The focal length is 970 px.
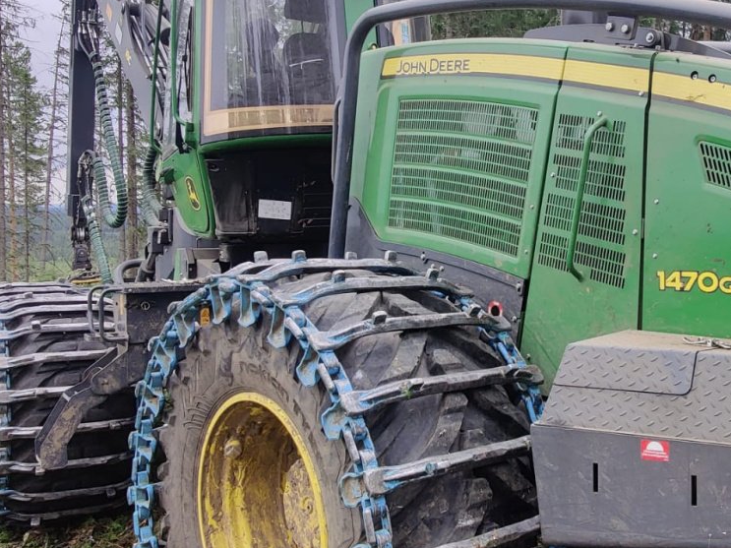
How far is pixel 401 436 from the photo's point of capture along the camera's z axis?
2646 millimetres

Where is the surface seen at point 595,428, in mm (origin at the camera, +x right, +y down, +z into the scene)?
(605, 405, 2491)

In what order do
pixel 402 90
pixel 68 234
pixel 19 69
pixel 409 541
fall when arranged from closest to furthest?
1. pixel 409 541
2. pixel 402 90
3. pixel 68 234
4. pixel 19 69

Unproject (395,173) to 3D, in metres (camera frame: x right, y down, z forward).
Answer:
(0.12, -0.39, 3.74)

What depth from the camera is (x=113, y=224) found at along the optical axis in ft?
24.7

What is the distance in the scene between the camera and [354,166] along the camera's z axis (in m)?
3.97

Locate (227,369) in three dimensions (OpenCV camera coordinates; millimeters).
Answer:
(-426, 300, 3146)

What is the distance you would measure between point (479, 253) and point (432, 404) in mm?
788

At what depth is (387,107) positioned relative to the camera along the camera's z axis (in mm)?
3799

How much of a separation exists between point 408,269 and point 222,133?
2.02 meters

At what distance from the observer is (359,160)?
393 cm

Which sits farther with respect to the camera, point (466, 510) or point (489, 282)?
point (489, 282)

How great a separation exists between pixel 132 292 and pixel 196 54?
4.34 feet

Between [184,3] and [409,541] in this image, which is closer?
[409,541]

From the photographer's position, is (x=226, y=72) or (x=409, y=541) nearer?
(x=409, y=541)

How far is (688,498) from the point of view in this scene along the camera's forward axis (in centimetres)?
237

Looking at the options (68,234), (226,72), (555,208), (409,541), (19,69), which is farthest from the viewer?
(19,69)

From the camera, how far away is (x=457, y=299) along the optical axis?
312cm

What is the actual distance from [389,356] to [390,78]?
4.71 feet

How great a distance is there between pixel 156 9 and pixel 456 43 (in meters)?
3.11

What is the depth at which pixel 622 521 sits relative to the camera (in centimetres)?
246

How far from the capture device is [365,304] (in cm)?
291

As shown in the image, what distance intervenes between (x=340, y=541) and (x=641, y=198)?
1292 mm
